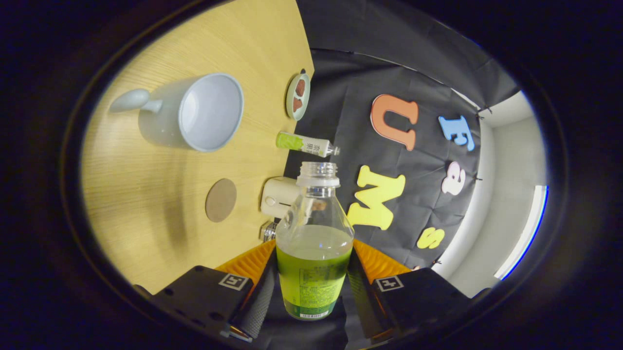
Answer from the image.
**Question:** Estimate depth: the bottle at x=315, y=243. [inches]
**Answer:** About 4in.

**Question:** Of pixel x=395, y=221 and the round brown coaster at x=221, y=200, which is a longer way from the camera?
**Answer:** Farther: pixel x=395, y=221

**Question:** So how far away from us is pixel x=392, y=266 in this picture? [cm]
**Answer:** 8cm, roughly.

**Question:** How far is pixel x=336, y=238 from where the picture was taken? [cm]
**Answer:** About 11cm from the camera.

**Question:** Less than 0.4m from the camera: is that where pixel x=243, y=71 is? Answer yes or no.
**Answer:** yes

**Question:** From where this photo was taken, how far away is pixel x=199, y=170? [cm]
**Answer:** The depth is 22cm.

